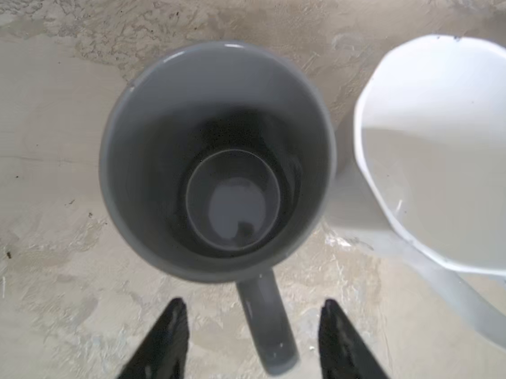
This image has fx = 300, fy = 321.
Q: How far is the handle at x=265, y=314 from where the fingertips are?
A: 0.4 cm
